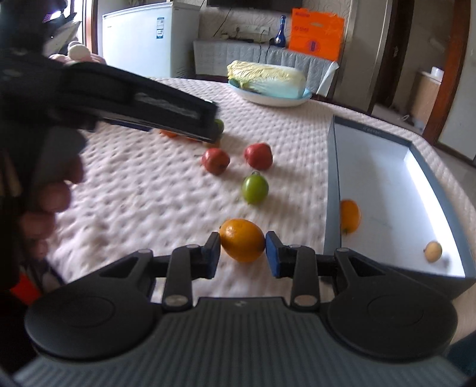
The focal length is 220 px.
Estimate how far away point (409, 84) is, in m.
2.432
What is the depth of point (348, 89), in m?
1.843
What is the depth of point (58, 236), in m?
0.159
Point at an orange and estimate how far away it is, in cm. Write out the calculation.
Position in the image: (242, 238)
Endpoints: (242, 218), (242, 262)
Apparent size = 262 − 218 = 44 px
Actual size ≈ 2.8 cm
Depth = focal length × actual size ÷ apparent size = 220 × 2.8 ÷ 44 = 14.0 cm
